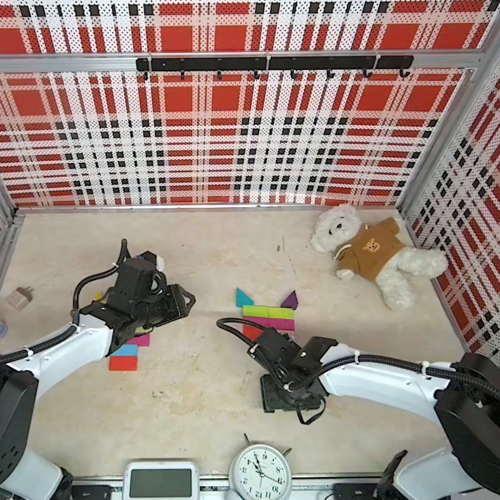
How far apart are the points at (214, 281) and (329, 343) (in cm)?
46.9
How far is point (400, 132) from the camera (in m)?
1.090
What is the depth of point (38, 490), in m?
0.607
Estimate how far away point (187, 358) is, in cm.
93.9
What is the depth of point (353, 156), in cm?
115.6
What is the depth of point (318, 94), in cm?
100.5
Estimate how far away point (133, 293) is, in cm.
69.9
